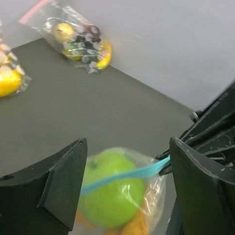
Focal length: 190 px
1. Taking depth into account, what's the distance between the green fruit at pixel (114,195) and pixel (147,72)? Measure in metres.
0.657 meters.
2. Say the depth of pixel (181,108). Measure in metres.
0.705 meters.
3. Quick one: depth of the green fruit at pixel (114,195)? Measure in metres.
0.185 meters.
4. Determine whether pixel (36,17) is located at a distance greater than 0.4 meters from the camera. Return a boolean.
True
